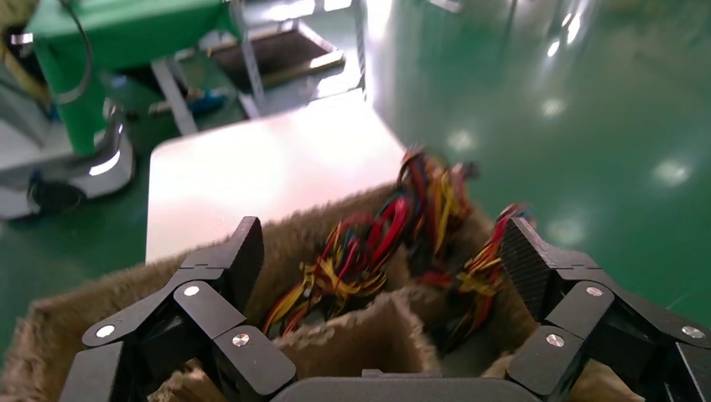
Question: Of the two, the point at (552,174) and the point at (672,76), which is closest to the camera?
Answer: The point at (552,174).

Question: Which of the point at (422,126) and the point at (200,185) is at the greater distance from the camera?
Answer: The point at (422,126).

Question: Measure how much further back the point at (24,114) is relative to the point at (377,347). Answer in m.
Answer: 1.13 m.

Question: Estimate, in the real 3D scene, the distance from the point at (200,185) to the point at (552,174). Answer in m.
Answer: 1.68 m.

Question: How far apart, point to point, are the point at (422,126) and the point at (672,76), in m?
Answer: 1.82 m.

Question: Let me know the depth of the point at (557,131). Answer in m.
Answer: 2.09 m.

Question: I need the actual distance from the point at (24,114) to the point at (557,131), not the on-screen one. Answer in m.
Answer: 2.57 m.

